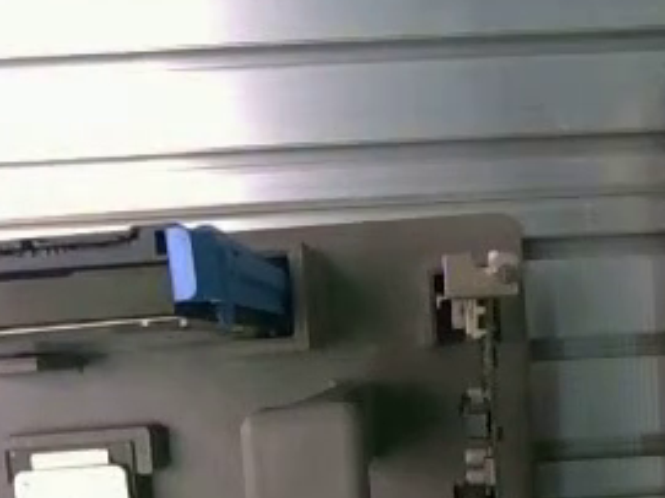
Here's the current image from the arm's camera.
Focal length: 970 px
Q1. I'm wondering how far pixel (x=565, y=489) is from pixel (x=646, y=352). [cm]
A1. Roughly 6.3cm.

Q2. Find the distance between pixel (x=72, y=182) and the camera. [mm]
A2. It's 401mm away.

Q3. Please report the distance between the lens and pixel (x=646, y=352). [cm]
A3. It's roughly 36.6cm from the lens.

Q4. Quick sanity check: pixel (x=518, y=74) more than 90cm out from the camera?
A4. nope

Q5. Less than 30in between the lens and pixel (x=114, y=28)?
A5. yep

